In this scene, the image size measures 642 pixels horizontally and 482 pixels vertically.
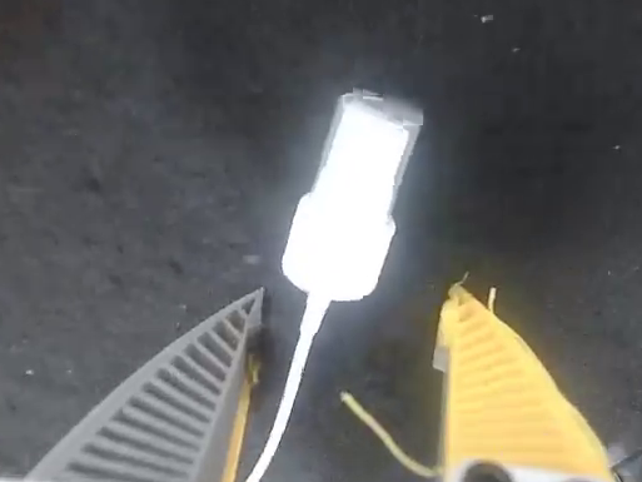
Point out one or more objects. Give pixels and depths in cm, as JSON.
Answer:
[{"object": "black cloth worktop", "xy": [593, 85], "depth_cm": 12.8}]

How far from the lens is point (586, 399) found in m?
0.182

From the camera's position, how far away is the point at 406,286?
0.158m

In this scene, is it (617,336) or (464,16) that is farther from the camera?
(617,336)

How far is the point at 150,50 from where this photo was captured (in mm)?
125

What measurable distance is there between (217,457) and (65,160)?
0.084 meters

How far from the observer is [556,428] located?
89 mm

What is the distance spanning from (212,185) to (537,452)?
94 millimetres

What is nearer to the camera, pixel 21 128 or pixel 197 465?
pixel 197 465

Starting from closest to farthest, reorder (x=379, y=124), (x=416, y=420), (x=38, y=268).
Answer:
(x=379, y=124) < (x=38, y=268) < (x=416, y=420)

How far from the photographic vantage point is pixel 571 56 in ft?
0.408

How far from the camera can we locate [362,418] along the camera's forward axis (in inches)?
7.36

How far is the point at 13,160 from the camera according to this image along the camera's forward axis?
0.457ft

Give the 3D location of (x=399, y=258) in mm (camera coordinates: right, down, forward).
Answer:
(21, 5, 153)

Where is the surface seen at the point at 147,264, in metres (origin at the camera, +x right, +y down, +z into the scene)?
(-0.047, 0.006, 0.155)

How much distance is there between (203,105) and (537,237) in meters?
0.091

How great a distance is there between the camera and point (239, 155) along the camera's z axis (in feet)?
0.452
